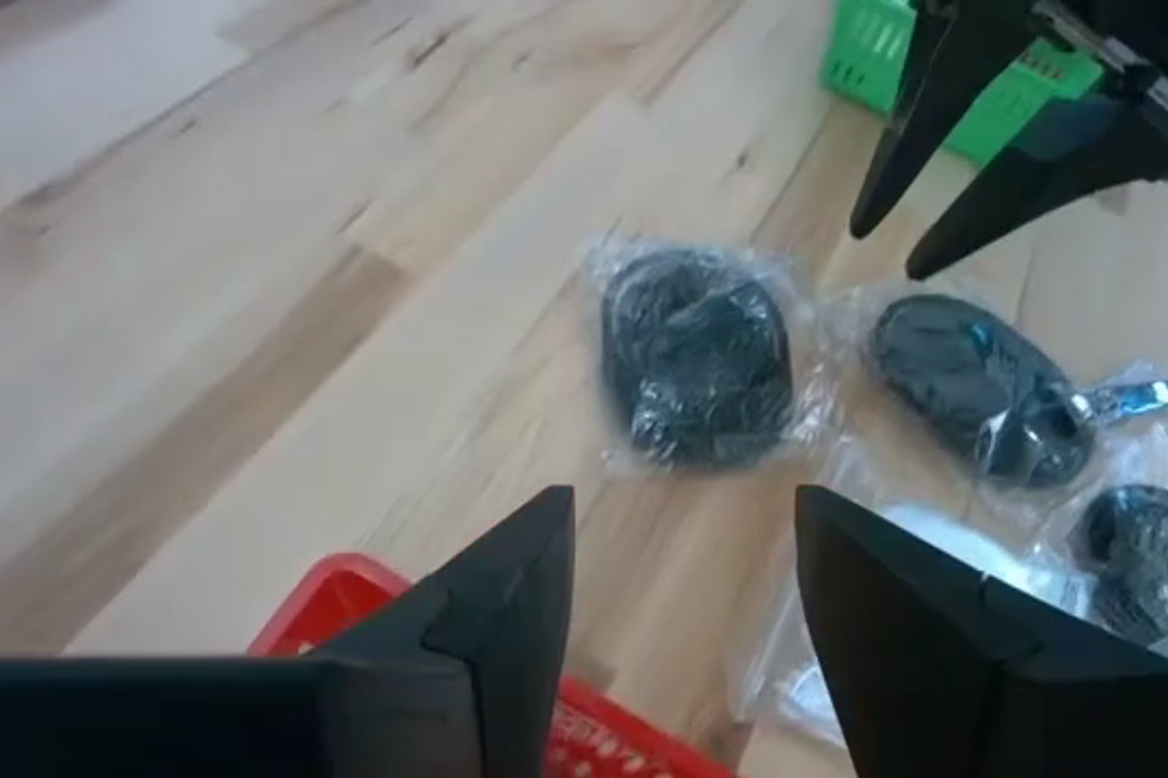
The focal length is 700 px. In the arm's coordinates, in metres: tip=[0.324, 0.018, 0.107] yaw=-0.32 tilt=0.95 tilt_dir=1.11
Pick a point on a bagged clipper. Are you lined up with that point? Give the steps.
Bagged clipper: at (717, 385)
Spot straight below the gripper: (591, 677)
Error right in the image ≈ 0.041 m
Error up in the image ≈ 0.100 m
Image right, in the arm's axes = (cos(yaw), sin(yaw)) = (cos(-0.32), sin(-0.32)) = (0.949, -0.315)
Image up, in the arm's axes = (-sin(yaw), cos(yaw)) = (0.315, 0.949)
Move = error right × image right + error up × image up = 0.041 × (0.949, -0.315) + 0.100 × (0.315, 0.949) = (0.070, 0.082) m
New position = tip + move = (0.324, 0.018) + (0.070, 0.082) = (0.394, 0.100) m
Distance to move = √(0.070² + 0.082²) = 0.108 m
Lined up (within 0.02 m)? 0.108 ≥ 0.02, so no
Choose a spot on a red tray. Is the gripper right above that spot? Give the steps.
Red tray: at (606, 744)
Spot straight below the gripper: (591, 677)
Error right in the image ≈ -0.002 m
Error up in the image ≈ -0.023 m
Image right, in the arm's axes = (cos(yaw), sin(yaw)) = (cos(-0.32), sin(-0.32)) = (0.949, -0.315)
Image up, in the arm's axes = (-sin(yaw), cos(yaw)) = (0.315, 0.949)
Move = error right × image right + error up × image up = -0.002 × (0.949, -0.315) + (-0.023) × (0.315, 0.949) = (-0.009, -0.021) m
New position = tip + move = (0.324, 0.018) + (-0.009, -0.021) = (0.315, -0.003) m
Distance to move = √((-0.009)² + (-0.021)²) = 0.023 m
Lined up (within 0.02 m)? 0.023 ≥ 0.02, so no
